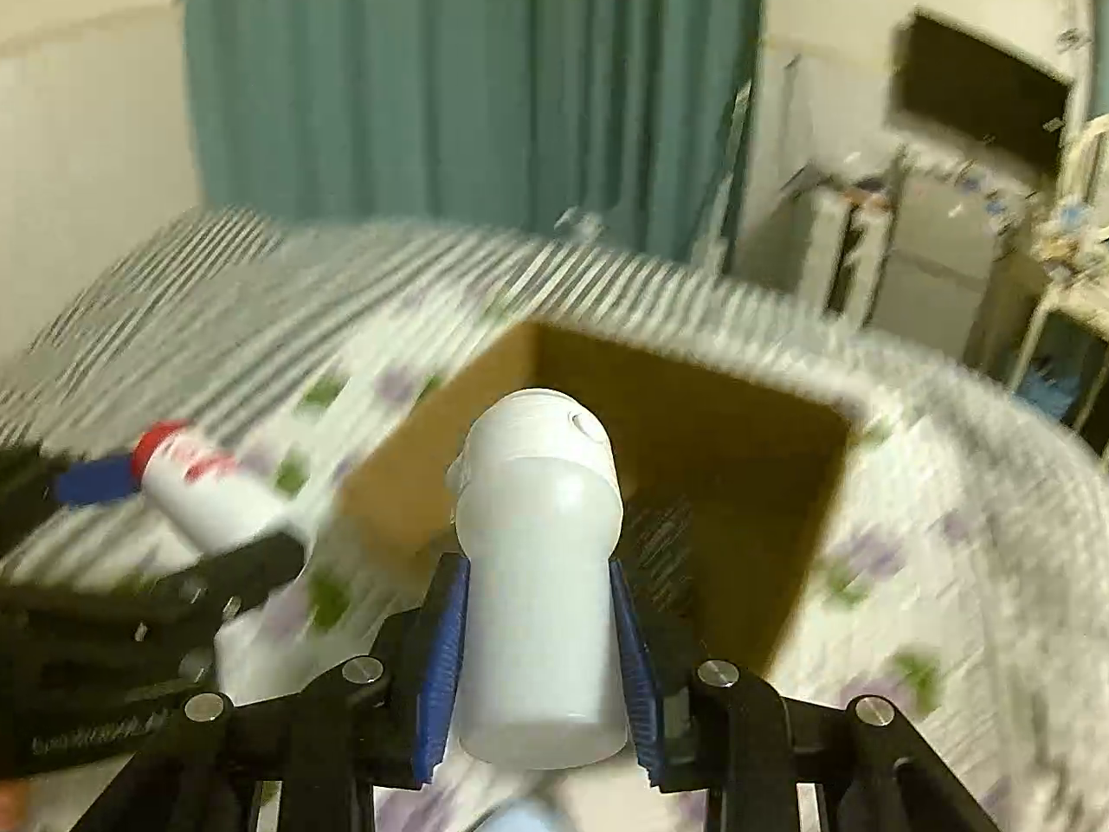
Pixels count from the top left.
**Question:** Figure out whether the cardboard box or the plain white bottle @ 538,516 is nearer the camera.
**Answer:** The plain white bottle, by the look of it.

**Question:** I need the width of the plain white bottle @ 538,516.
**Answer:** I'd say 28 millimetres.

